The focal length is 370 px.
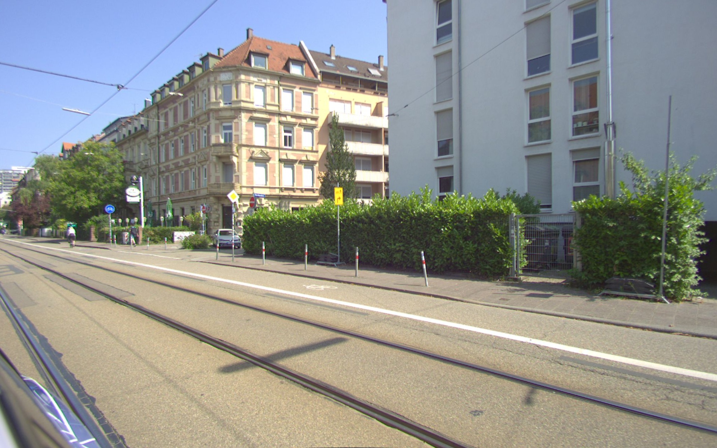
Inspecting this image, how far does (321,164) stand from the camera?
37252mm

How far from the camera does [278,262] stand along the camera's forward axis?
675 inches

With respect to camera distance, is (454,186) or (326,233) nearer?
(326,233)

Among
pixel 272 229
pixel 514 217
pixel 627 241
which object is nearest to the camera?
pixel 627 241

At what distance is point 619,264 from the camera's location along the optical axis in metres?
8.27

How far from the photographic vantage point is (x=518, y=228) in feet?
33.0

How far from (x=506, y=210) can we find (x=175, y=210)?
3813cm

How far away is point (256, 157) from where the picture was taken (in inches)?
1348

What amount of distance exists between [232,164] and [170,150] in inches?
514

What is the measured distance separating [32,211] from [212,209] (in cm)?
6319

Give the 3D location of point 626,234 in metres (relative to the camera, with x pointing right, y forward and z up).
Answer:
(6.03, 8.21, -0.25)

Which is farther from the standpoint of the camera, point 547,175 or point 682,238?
point 547,175

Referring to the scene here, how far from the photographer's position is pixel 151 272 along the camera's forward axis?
13913 mm

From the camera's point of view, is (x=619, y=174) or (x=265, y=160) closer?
(x=619, y=174)

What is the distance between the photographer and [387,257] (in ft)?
41.5

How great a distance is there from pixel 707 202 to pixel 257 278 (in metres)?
11.6

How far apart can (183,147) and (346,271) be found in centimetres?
3237

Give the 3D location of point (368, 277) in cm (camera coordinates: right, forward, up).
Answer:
(48, 1178, -168)

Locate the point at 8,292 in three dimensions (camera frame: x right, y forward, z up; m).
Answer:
(-8.89, 9.62, -1.74)

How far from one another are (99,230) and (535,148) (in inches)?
1781

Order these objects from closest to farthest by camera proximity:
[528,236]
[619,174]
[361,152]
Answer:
[528,236] < [619,174] < [361,152]

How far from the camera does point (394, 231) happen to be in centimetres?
1258

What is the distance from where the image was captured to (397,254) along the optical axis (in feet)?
40.9
